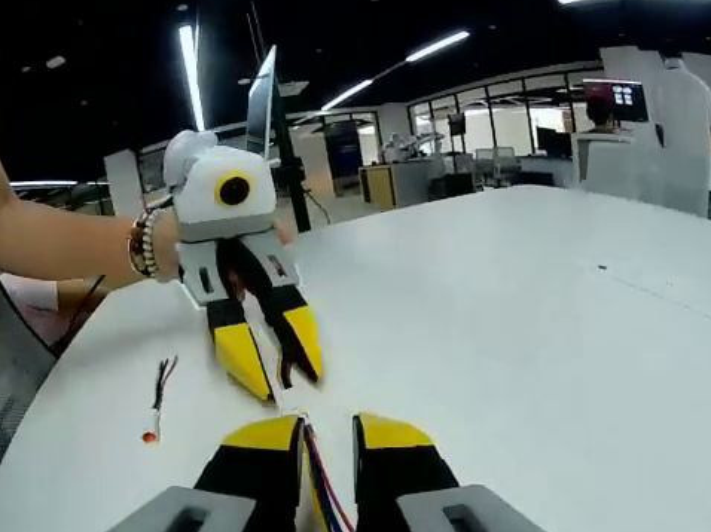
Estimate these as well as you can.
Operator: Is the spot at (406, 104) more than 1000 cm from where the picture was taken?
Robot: No
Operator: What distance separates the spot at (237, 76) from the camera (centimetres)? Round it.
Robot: 395 cm
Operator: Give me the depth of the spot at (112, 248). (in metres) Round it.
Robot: 0.23 m
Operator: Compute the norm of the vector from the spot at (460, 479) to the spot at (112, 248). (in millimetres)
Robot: 322 mm
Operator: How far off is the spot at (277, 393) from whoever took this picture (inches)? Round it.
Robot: 7 in
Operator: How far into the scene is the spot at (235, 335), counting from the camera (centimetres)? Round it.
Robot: 17 cm
